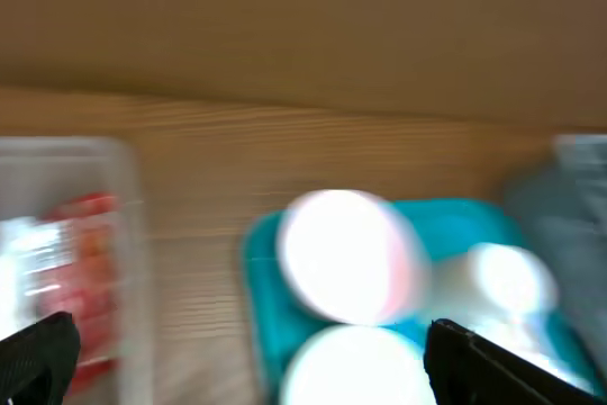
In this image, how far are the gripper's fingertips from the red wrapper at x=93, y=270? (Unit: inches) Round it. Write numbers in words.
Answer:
Eight inches.
